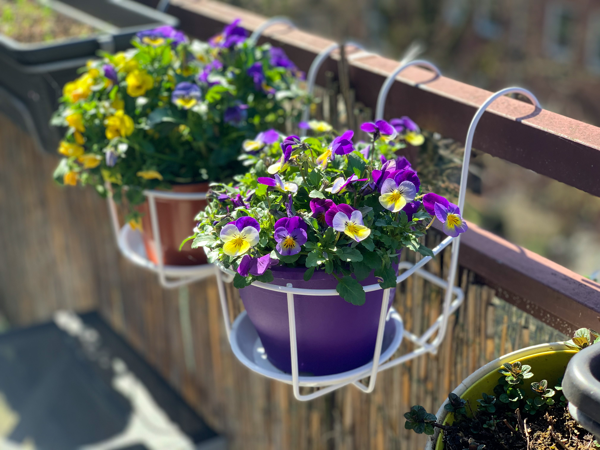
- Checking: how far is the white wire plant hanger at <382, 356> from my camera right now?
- 75.2cm, roughly.
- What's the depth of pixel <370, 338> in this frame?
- Depth: 74.5cm.
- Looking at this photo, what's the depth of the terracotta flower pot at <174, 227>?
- 88.1cm or so.
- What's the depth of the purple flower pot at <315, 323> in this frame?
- Roughly 71.1cm from the viewpoint.
